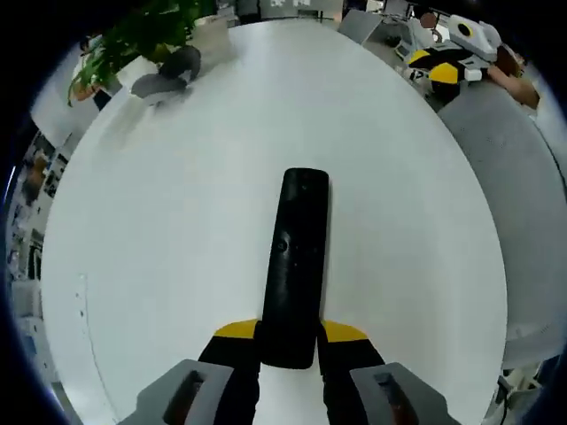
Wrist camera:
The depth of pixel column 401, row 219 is 15.3 cm.
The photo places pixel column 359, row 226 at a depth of 15.2 cm.
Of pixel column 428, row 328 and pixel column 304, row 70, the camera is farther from pixel column 304, row 70.
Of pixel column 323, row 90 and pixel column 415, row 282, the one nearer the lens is pixel column 415, row 282.
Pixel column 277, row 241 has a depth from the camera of 12.5 cm.
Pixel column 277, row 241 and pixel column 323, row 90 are 23.8 cm apart.
